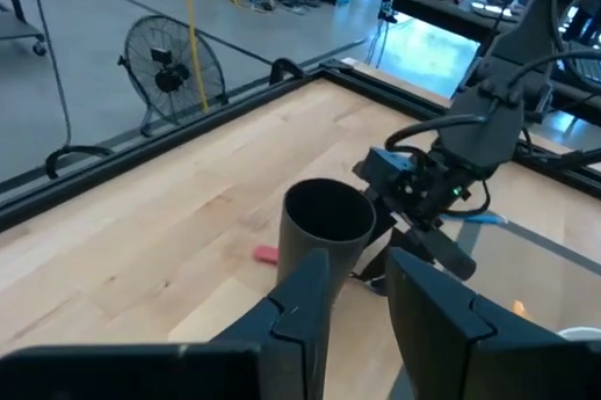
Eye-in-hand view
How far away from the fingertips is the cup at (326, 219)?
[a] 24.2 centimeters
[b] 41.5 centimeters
a
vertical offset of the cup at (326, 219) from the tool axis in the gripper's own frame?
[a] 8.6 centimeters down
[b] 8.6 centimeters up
a
